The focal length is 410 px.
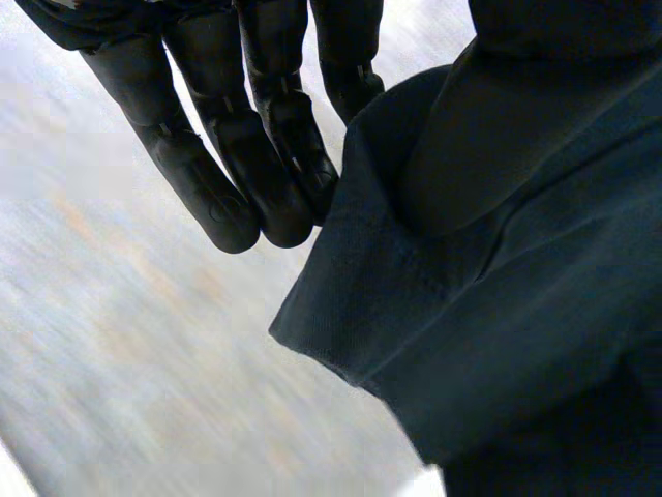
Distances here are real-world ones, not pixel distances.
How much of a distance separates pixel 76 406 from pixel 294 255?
35.4 centimetres

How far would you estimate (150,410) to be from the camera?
1.779 ft

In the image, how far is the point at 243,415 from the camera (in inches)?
21.73

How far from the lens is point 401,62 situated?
63.4 cm

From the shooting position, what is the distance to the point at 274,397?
559 mm

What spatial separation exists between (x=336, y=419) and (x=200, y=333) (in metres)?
0.224

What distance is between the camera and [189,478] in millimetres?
535

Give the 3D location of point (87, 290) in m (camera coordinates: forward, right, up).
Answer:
(0.558, -0.339, -0.053)

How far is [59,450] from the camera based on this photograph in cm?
52.6

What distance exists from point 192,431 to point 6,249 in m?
0.361

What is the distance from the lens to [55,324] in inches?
21.65

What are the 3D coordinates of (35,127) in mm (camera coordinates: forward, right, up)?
(578, -426, 178)

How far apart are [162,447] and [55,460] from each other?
136 millimetres

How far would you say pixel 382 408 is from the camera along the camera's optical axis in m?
0.572
